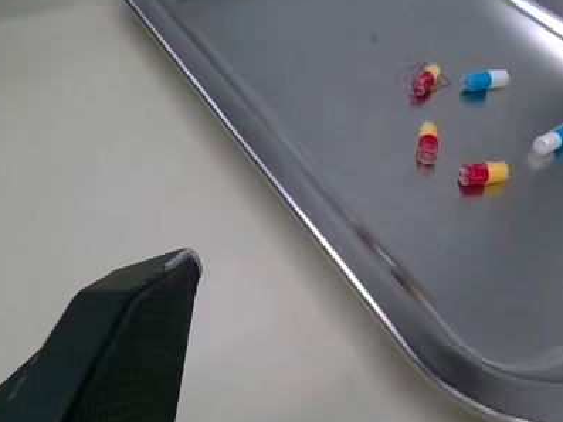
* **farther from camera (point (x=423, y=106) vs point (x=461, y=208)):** Point (x=423, y=106).
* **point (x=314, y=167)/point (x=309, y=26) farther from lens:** Point (x=309, y=26).
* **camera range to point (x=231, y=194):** 21 centimetres.
